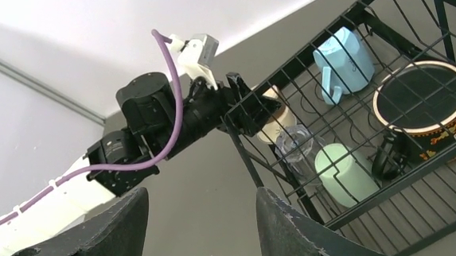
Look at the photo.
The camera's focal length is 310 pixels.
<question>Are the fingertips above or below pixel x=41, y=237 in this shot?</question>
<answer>Above</answer>
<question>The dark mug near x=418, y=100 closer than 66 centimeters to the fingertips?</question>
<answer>Yes</answer>
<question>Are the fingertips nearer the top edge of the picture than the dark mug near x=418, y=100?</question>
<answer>No</answer>
